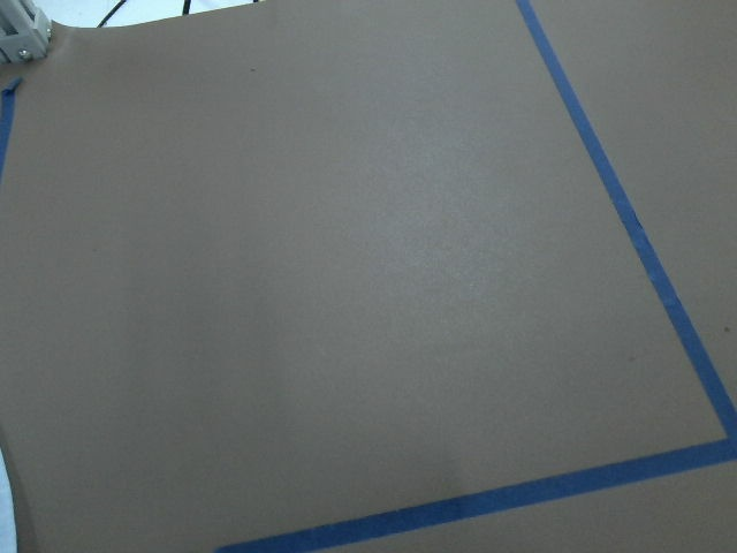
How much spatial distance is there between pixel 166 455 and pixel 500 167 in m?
0.26

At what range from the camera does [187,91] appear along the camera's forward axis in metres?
0.40

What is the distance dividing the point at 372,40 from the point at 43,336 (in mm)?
304

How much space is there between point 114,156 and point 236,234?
4.58 inches

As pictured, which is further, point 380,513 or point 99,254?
point 99,254

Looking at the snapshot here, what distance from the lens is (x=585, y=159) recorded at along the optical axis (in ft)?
1.12

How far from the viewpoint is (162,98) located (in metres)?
0.39

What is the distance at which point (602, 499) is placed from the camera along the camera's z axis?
0.25 meters

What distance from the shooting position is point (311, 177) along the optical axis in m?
0.35

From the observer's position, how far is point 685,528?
0.789 feet

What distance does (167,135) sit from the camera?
37.5 cm

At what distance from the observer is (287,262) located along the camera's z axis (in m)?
0.32

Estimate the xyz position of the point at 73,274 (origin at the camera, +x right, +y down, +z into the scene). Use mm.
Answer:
(-182, 0, 327)

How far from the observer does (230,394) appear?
0.28 metres

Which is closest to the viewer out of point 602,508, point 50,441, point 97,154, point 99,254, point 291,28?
point 602,508

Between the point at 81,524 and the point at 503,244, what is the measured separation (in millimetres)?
266

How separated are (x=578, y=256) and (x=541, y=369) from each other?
7.4 cm

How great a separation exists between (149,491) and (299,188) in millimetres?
194

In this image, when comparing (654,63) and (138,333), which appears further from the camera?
(654,63)

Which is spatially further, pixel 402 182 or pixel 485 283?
pixel 402 182

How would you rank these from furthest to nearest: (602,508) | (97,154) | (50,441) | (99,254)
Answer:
(97,154) → (99,254) → (50,441) → (602,508)

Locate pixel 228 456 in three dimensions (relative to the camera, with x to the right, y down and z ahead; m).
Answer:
(-0.071, 0.092, 0.269)

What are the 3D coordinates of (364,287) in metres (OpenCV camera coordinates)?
(-0.003, 0.007, 0.309)
